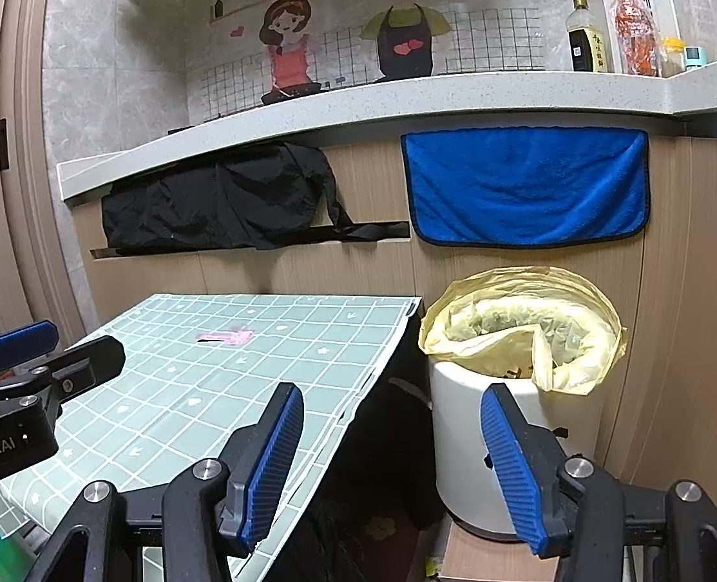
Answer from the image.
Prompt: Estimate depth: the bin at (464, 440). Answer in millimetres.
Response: 427 mm

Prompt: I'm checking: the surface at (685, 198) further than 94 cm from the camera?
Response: no

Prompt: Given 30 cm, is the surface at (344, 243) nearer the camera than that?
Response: no

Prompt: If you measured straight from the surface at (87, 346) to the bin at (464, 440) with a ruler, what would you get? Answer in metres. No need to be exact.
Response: 0.40 m

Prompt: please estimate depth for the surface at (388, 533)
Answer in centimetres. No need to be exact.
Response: 75 cm

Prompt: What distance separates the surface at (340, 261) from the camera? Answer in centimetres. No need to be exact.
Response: 65 cm

